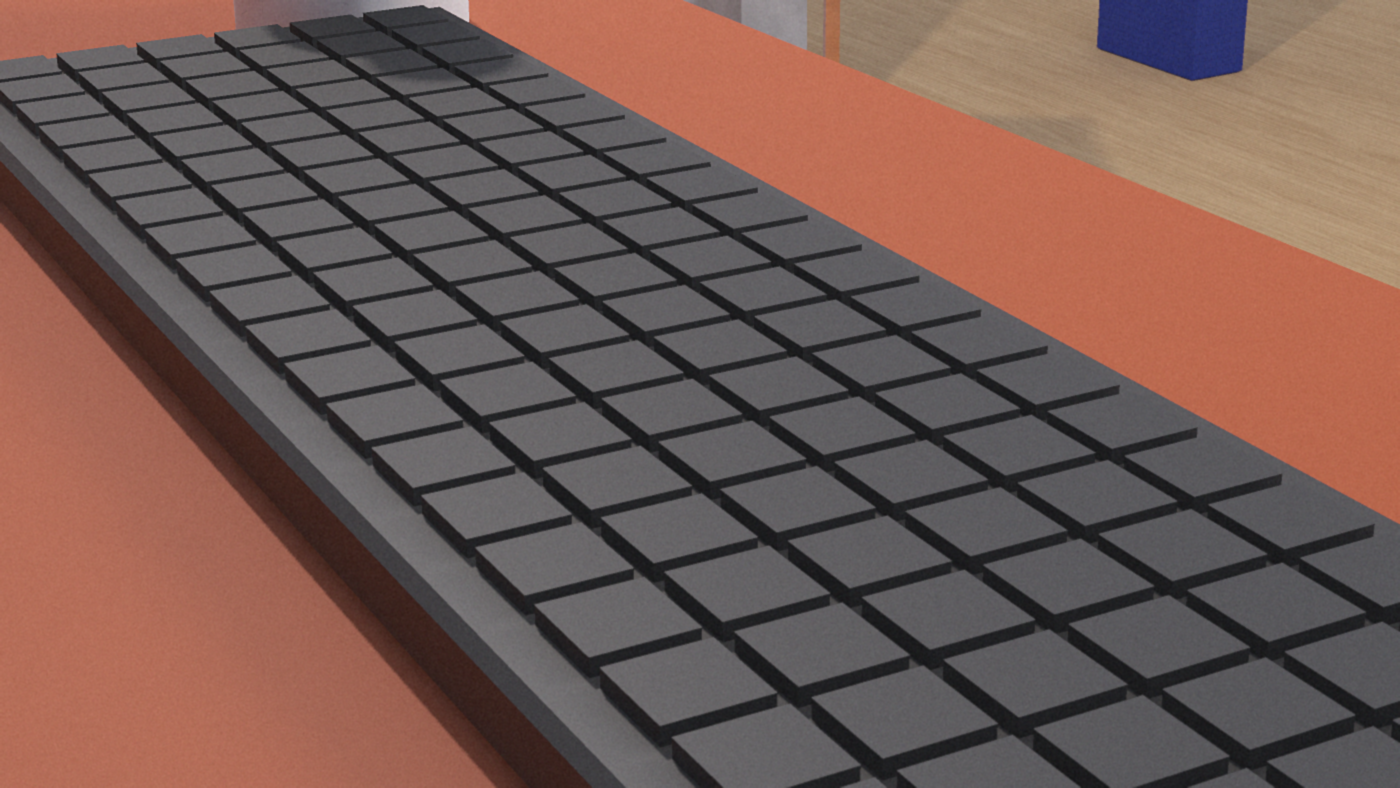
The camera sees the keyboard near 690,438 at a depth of 36.8 centimetres.
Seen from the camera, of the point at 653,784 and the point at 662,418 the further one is the point at 662,418.
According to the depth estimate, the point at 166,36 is 65.4 centimetres from the camera.
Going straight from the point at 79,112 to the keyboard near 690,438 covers 21.9 centimetres.
